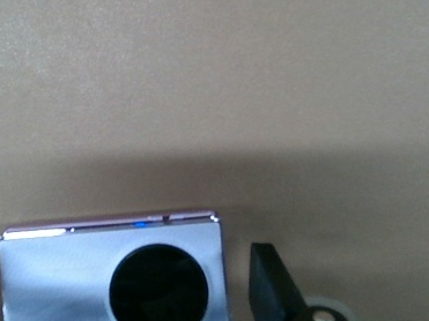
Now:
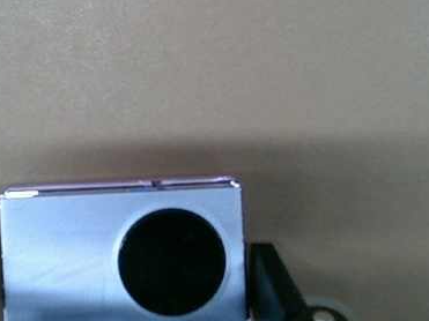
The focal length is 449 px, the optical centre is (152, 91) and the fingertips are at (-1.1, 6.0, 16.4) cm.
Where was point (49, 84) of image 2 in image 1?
[46, 100]
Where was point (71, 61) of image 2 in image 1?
[67, 78]
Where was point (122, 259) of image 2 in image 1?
[112, 291]
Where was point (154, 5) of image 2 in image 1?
[148, 24]
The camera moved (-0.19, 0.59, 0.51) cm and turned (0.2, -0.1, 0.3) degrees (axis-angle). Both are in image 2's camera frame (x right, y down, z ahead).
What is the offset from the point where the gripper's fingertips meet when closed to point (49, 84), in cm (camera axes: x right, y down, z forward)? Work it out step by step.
In image 1: (46, 100)
Lens distortion: small
With the camera's turn undone = (46, 100) rotated by (-0.2, 0.1, -0.3) degrees = (47, 102)
Disparity in y = 102 - 84 = 18 px
Pixels from centre = 102 - 91 = 11 px
Depth = (focal length * move down - pixels from centre * move ahead) / disparity = (449 * 0.59 - 11 * 0.51) / 18 = (264.91 - 5.61) / 18 = 259.3 / 18 = 14.4 cm
Right of the camera = (x - centre x) * depth / focal length = (49 - 152) * 14.4 / 449 = -3.3 cm
Down from the camera = (y - centre y) * depth / focal length = (84 - 91) * 14.4 / 449 = -0.2 cm
From the fingertips = (right, down, depth) - fingertips = (-3.3, -0.2, 14.4) - (-1.1, 6.0, 16.4) = (-2.2, -6.2, -2.0) cm
Between the fingers? no
